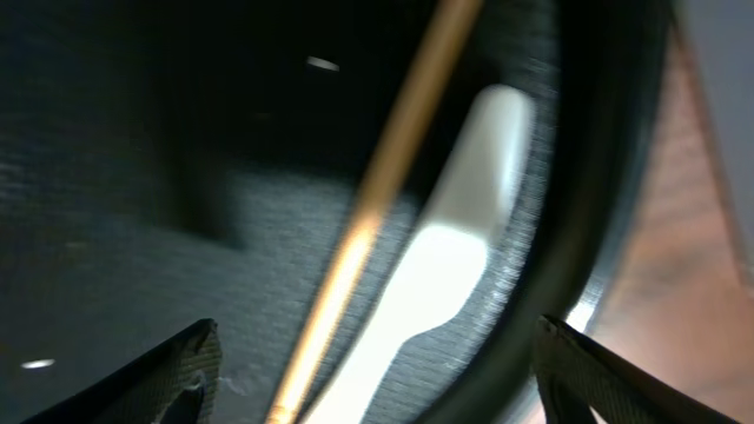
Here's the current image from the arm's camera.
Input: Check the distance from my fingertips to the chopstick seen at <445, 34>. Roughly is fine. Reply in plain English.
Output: It measures 8 cm.
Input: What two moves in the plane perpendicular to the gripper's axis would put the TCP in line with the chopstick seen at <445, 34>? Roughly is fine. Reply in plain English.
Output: Shift 2 cm to the right and 7 cm up.
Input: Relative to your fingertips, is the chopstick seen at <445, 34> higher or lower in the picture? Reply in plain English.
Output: In the picture, the chopstick seen at <445, 34> appears higher than the fingertips.
